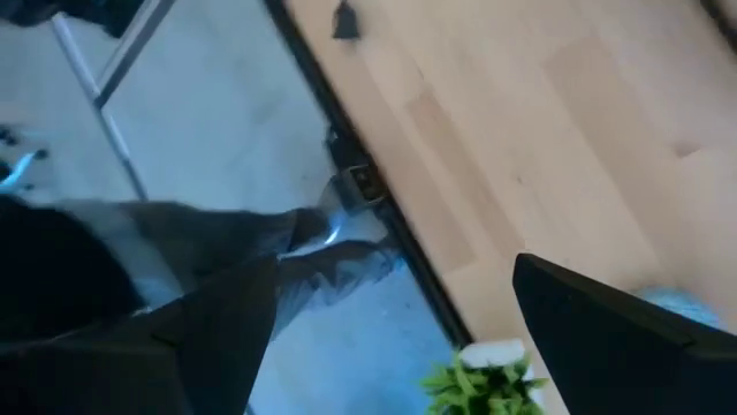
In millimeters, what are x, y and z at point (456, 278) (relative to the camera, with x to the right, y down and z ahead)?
(96, 78, 404)

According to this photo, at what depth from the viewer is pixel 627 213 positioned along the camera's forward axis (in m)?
0.320

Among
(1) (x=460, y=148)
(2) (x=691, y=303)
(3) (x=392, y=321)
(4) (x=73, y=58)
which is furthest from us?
(4) (x=73, y=58)

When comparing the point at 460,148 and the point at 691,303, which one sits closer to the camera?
the point at 691,303

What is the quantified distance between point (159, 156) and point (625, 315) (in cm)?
179.8

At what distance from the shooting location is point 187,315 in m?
0.067

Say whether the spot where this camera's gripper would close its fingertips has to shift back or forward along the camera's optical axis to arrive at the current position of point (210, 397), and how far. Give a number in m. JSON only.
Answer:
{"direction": "back", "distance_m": 0.041}

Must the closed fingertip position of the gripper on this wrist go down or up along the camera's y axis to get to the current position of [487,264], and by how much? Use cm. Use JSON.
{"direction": "down", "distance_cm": 4.2}

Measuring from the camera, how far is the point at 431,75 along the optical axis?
37.9 centimetres

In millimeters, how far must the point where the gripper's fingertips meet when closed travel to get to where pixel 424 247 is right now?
313

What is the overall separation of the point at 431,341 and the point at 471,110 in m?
0.800

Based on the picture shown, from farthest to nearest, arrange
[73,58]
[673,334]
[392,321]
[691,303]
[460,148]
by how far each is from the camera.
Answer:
[73,58] → [392,321] → [460,148] → [691,303] → [673,334]

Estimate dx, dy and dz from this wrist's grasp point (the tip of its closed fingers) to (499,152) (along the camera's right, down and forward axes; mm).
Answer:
(117, -70, 252)

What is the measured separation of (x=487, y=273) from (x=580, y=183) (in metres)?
0.124

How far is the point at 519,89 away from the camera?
0.343m

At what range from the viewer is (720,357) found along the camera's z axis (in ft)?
0.176

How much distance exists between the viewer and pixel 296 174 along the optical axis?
1.187 metres

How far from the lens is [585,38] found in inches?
12.32

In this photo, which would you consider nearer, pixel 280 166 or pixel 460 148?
pixel 460 148

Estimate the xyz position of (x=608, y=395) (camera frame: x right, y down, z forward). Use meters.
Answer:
(0.047, 0.037, 0.072)

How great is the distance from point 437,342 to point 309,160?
644mm

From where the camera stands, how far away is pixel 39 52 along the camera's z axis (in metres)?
2.281

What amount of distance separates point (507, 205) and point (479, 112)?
95 mm

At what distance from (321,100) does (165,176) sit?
139.8cm

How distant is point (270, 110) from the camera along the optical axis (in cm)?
118.2

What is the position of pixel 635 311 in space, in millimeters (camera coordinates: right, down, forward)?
(50, 20, 70)
